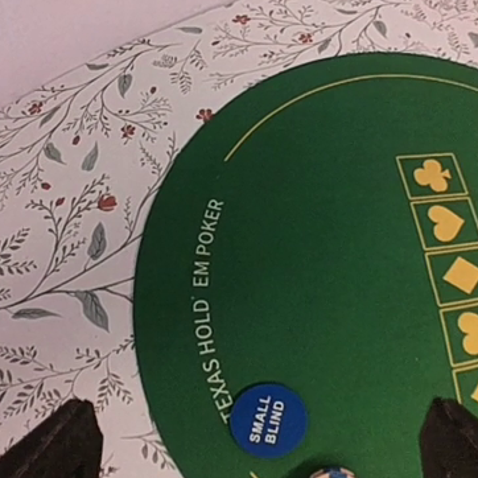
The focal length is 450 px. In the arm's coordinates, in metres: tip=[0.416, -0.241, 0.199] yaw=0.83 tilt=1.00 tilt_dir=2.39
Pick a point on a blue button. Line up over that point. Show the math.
Blue button: pixel (267, 415)
Where the gripper would land: (255, 441)
Offset right in the image ≈ 0.007 m
Offset up in the image ≈ 0.017 m
Image right, in the arm's axes = (cos(yaw), sin(yaw)) = (cos(0.83), sin(0.83)) = (0.675, 0.738)
Image up, in the arm's axes = (-sin(yaw), cos(yaw)) = (-0.738, 0.675)
Move = offset right × image right + offset up × image up = 0.007 × (0.675, 0.738) + 0.017 × (-0.738, 0.675) = (-0.008, 0.017) m
Target = tip + move = (0.416, -0.241) + (-0.008, 0.017) = (0.408, -0.224) m
Distance to move = √((-0.008)² + 0.017²) = 0.019 m
Lined up to begin with (within 0.02 m)? 0.019 < 0.02, so yes
